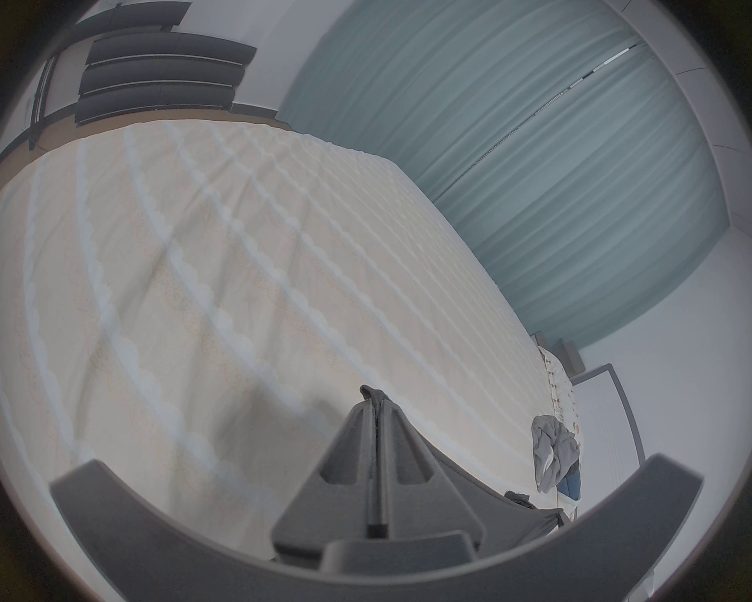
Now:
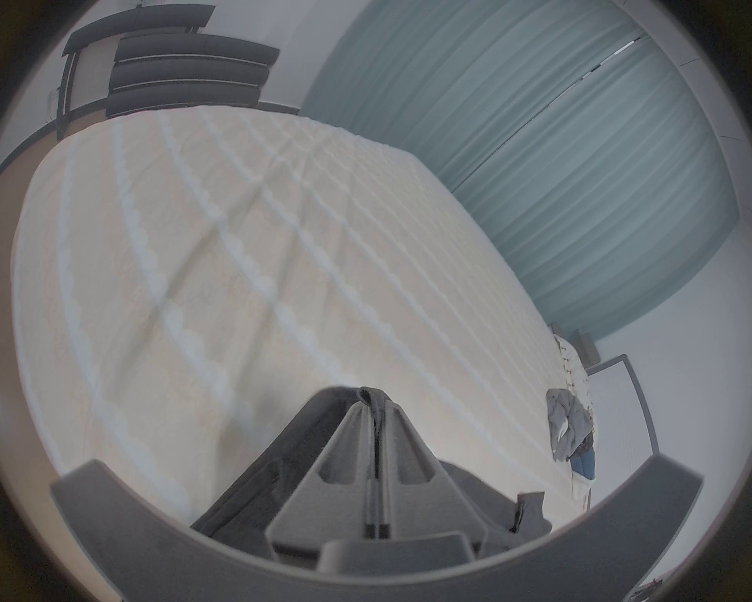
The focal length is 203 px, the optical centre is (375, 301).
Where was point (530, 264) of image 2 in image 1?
[514, 273]
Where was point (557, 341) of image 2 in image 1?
[542, 354]
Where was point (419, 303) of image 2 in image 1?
[387, 376]
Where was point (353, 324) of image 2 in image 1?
[293, 440]
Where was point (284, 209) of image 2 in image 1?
[198, 275]
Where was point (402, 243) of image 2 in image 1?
[368, 290]
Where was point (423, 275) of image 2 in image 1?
[394, 331]
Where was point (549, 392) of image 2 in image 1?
[535, 420]
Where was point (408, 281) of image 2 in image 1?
[373, 349]
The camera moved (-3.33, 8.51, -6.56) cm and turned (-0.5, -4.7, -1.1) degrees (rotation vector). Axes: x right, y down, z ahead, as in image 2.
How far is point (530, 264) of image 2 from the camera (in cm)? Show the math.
Match in image 1: (514, 273)
Lens distortion: too large to triangulate
Depth: about 126.3 cm
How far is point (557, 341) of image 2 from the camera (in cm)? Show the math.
Match in image 1: (542, 354)
Lens distortion: too large to triangulate
Depth: about 111.0 cm
